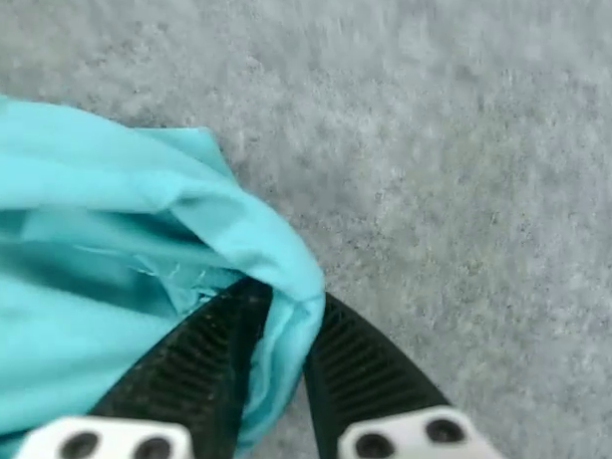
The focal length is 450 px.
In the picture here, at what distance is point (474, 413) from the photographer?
0.17 meters

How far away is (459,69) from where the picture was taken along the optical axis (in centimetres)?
17.1

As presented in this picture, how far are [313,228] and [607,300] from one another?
0.12 metres

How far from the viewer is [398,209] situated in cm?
16.3

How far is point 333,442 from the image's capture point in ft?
0.27

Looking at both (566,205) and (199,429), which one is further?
(566,205)

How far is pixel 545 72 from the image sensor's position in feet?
0.59

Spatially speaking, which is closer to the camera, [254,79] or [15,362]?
[15,362]

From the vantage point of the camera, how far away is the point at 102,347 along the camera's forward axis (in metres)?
0.12

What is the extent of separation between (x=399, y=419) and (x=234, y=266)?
0.06m

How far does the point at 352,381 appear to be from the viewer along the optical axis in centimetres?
9.4

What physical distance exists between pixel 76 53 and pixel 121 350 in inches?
3.57

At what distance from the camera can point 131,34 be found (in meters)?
0.14

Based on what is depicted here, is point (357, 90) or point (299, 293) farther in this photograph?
point (357, 90)

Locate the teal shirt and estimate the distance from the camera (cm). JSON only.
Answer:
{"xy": [141, 289], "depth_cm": 13.0}

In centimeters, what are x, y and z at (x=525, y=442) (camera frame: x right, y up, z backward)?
(8.2, -8.0, -17.1)

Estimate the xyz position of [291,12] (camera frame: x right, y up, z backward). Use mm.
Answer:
(-5, 75, -156)
